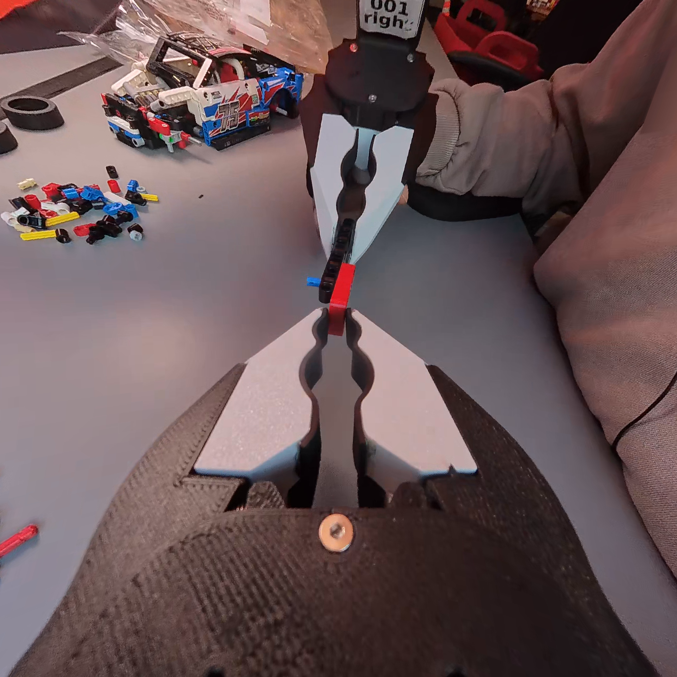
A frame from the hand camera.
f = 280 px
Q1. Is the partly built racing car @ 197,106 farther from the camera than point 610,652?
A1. Yes

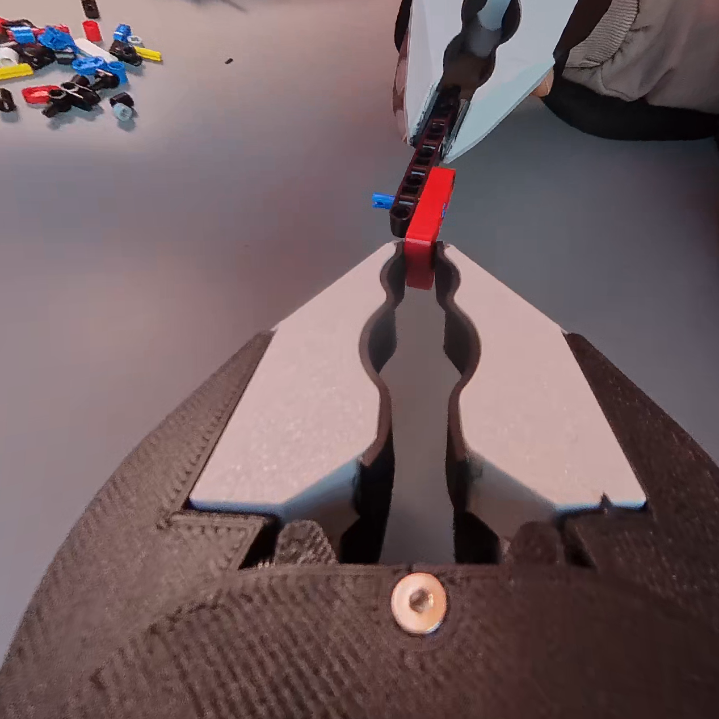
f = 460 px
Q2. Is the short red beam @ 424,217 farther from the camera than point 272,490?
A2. Yes

